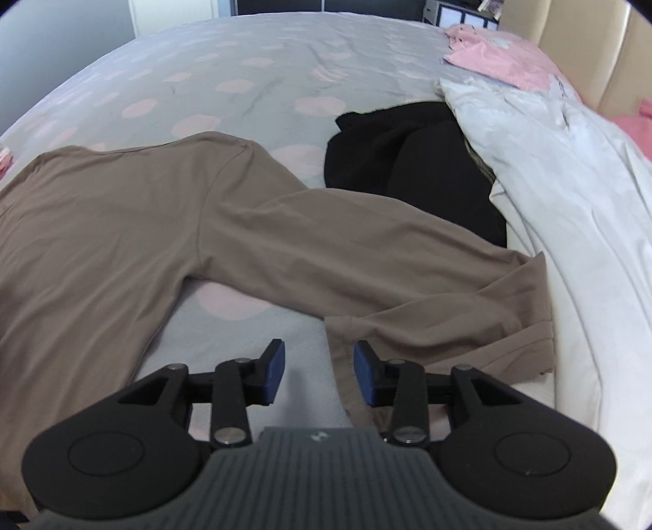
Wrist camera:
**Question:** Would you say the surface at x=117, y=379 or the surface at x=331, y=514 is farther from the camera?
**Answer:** The surface at x=117, y=379.

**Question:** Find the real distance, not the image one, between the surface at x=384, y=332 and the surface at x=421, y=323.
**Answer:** ~22 mm.

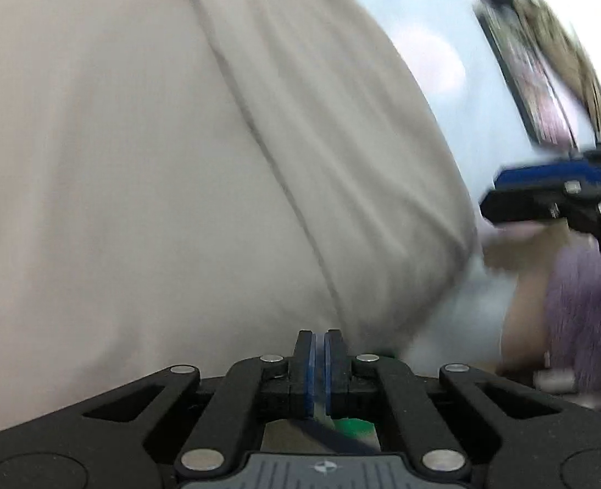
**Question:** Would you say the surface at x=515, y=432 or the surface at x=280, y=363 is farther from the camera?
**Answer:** The surface at x=280, y=363.

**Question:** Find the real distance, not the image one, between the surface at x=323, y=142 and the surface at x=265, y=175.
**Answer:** ~34 mm.

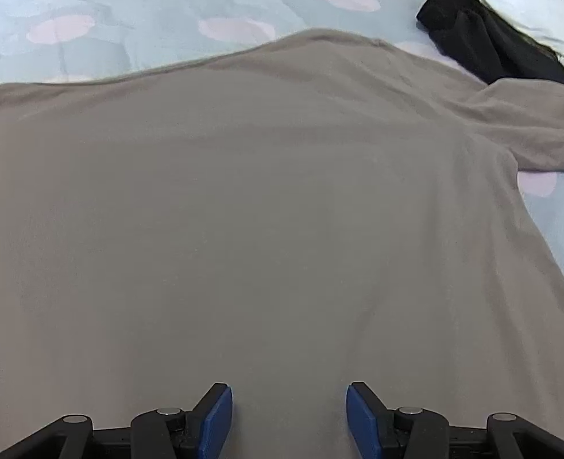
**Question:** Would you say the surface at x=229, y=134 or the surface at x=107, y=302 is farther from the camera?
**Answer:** The surface at x=229, y=134.

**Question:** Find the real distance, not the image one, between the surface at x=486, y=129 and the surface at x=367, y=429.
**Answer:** ~278 mm.

